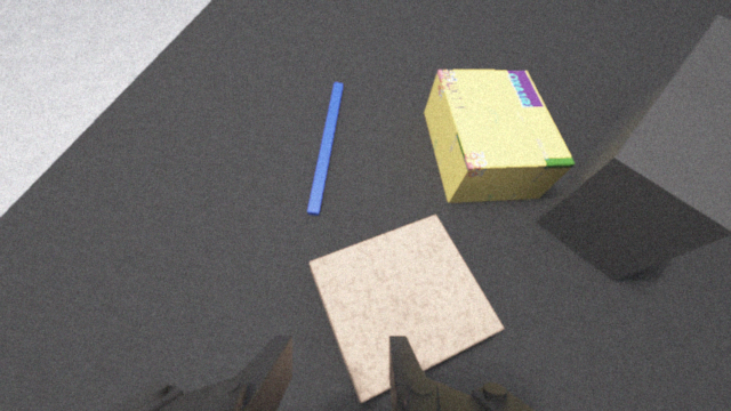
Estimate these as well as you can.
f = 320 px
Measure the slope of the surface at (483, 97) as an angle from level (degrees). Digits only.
0
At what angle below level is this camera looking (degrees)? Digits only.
60
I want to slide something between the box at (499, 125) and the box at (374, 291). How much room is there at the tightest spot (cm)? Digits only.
2.8
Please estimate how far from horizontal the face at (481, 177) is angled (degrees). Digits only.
90
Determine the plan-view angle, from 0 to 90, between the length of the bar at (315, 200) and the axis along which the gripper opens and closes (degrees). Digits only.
85
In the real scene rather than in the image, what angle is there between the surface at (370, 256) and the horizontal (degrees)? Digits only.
0
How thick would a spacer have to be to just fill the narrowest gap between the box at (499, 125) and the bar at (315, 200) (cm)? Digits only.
8.0
